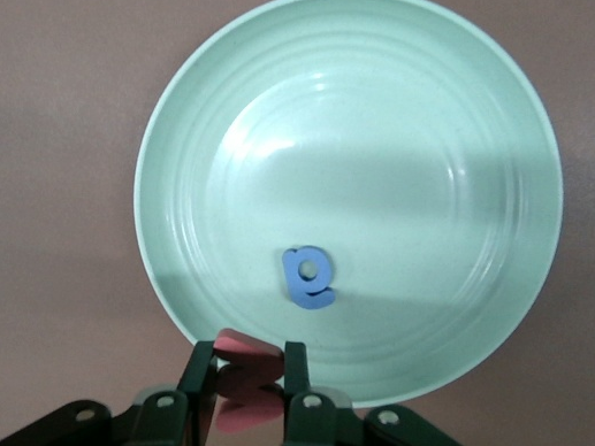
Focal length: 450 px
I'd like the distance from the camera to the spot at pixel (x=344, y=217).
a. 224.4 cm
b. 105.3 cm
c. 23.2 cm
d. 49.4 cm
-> c
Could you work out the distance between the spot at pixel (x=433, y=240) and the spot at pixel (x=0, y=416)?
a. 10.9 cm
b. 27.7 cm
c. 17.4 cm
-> b
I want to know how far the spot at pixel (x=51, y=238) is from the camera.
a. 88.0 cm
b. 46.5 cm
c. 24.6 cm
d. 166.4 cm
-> c
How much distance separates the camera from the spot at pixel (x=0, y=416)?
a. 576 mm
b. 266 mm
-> b
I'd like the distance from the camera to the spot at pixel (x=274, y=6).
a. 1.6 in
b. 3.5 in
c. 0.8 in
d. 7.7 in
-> d
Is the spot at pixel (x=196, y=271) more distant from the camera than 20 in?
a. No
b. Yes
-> a
